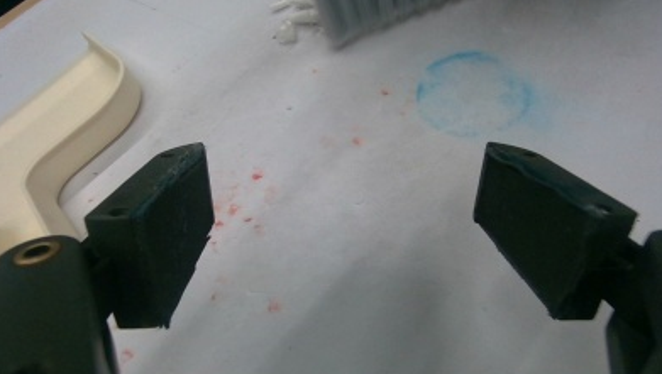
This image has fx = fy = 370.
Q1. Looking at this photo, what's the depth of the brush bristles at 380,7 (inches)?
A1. About 7.3 in.

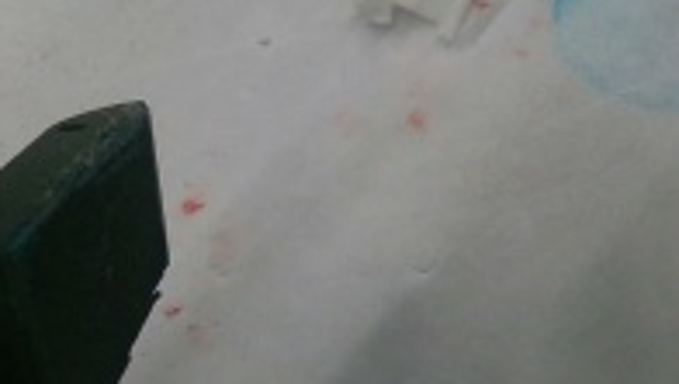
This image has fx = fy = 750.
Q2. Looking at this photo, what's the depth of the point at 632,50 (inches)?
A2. About 5.2 in.

